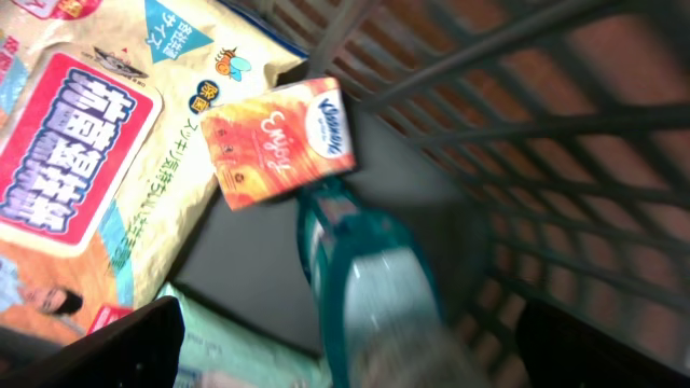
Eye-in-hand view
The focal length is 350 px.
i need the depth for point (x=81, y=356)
From the lens, point (x=81, y=356) is about 6.5 cm away.
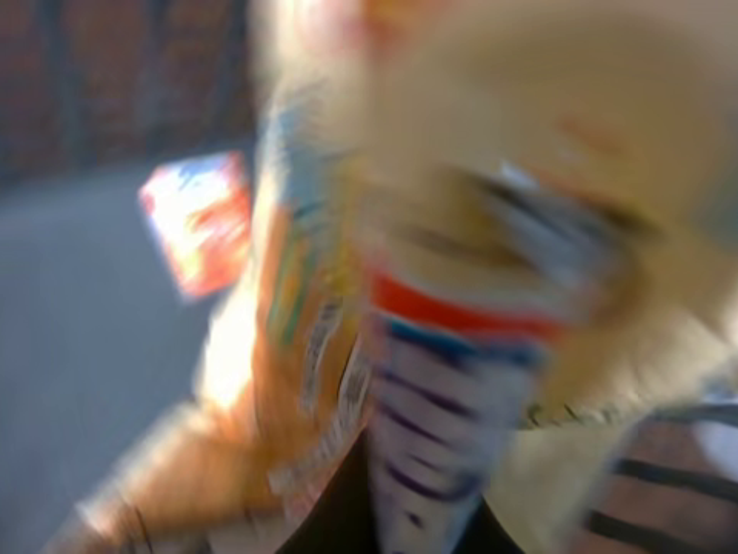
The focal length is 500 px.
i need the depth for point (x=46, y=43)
From the lens, point (x=46, y=43) is about 20.3 cm away.
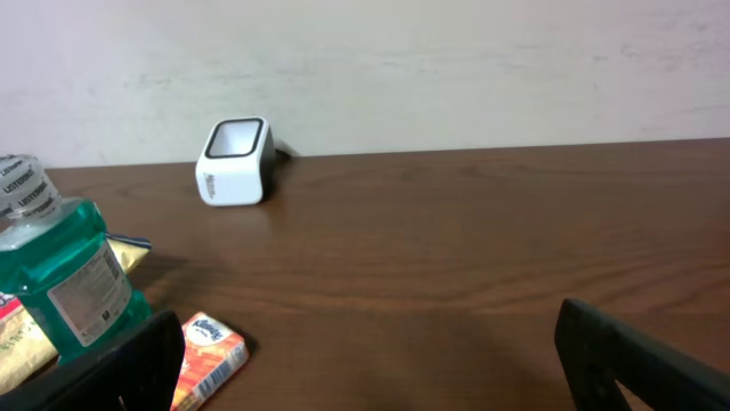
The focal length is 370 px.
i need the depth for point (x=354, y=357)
From the lens, point (x=354, y=357) is about 28.4 cm away.
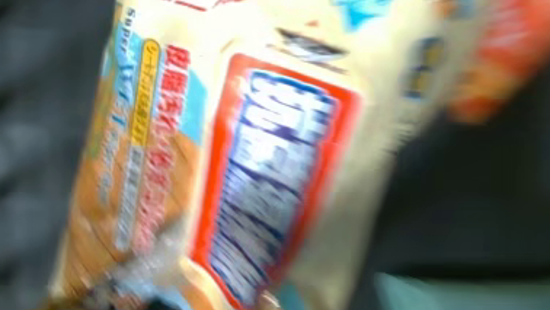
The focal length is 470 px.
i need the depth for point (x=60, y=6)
From the lens, point (x=60, y=6) is about 18.8 cm away.
